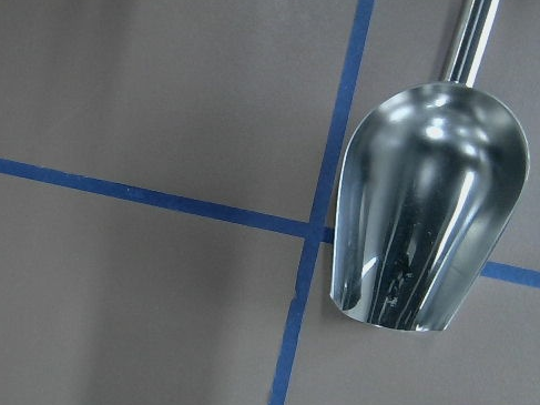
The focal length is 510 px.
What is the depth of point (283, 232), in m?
0.333
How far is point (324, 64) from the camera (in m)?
0.331
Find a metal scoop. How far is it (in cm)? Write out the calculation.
Position in the image: (426, 218)
Opposite edges: (373, 109), (523, 184)
Size in the image = √((523 − 373)² + (184 − 109)²) = 168 px
Real size ≈ 9.0 cm
Depth = focal length × real size / size in the image = 510 × 9.0 / 168 = 27.3 cm
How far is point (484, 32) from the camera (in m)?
0.279
